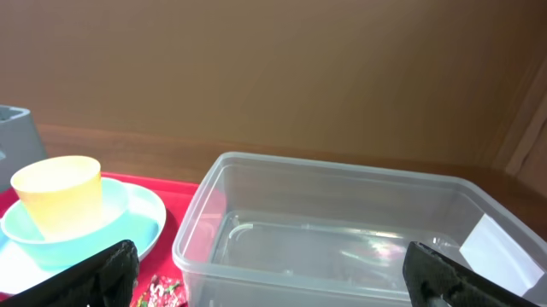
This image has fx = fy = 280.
fingertips to the plate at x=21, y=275 along approach axis - 126 mm
L/R offset from the fingertips to the small red printed snack wrapper - left: 102 mm
shift to point the gripper at the plate - left: 250 mm, down: 156 mm
in-hand camera vertical offset from the gripper axis to the small red printed snack wrapper - down: 162 mm
